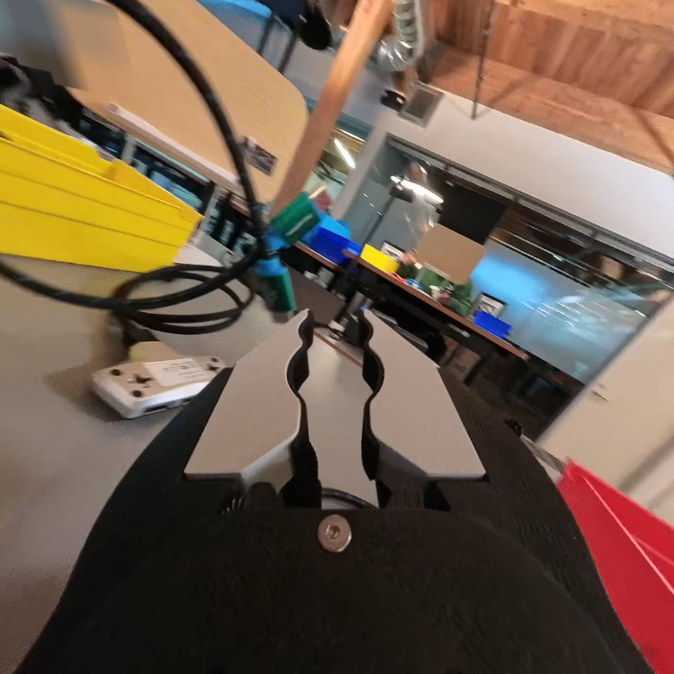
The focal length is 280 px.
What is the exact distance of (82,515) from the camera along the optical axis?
0.131 metres

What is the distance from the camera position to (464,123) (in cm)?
338.5

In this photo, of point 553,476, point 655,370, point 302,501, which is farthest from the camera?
point 655,370

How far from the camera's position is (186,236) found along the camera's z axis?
1.280 feet

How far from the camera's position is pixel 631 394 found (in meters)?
3.159

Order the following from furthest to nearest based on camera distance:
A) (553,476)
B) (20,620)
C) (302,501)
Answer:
1. (553,476)
2. (302,501)
3. (20,620)

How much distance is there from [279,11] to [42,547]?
3.351 ft

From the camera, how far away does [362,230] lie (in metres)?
4.082

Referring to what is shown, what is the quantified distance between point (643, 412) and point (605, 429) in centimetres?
39.9

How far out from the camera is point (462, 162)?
344.8cm

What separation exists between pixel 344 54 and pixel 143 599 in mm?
3576

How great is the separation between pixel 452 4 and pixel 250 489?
451.6 cm

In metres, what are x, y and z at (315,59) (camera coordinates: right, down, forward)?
(-0.293, -3.835, 3.903)

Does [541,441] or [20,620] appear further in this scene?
[541,441]

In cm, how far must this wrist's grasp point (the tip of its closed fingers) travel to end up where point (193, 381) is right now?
13.5

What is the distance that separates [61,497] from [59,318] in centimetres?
16.6

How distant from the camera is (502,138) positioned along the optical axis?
327.4 centimetres

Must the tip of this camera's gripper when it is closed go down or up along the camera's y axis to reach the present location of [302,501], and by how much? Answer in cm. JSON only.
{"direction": "down", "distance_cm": 12.3}

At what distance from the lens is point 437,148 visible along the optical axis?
11.567 feet

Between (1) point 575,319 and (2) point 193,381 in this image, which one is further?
(1) point 575,319

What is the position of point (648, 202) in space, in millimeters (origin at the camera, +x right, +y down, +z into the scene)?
(3204, -1385, 2908)

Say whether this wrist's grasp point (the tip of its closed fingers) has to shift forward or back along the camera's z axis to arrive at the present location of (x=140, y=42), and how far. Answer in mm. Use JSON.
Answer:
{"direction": "forward", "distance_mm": 281}

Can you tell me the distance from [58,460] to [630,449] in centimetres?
480.6

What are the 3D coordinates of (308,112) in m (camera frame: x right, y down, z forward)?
(-0.414, -3.252, 4.096)

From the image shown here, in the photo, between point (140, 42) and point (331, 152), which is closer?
point (140, 42)

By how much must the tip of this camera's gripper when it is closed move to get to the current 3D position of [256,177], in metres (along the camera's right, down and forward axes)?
(-0.157, -0.297, 0.396)

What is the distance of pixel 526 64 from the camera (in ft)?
9.816
